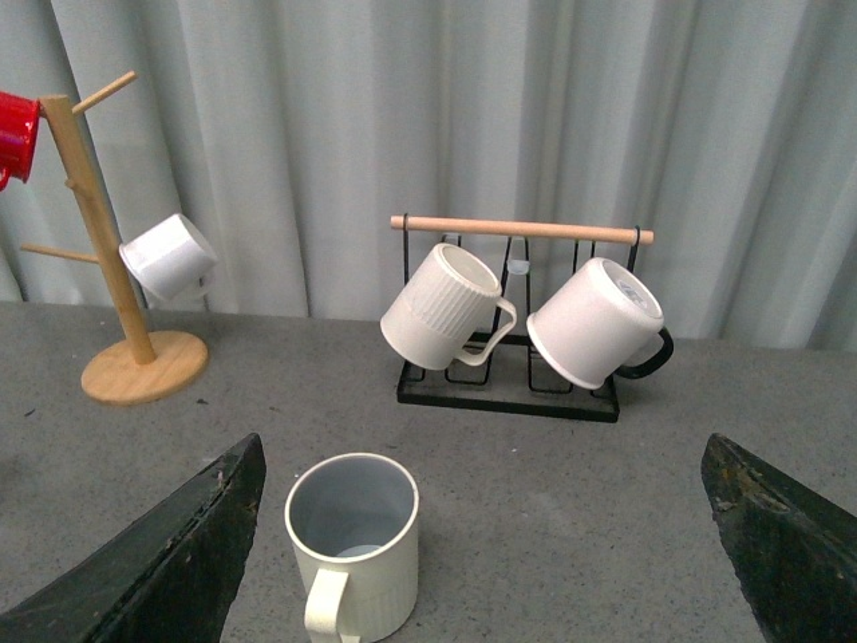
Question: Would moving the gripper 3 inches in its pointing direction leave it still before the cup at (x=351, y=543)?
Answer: yes

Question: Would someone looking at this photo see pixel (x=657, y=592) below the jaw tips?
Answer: Yes.

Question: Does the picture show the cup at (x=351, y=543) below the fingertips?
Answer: Yes.

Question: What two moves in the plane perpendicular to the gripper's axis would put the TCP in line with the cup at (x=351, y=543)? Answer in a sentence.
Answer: Go 2.6 inches left and 10.7 inches down.

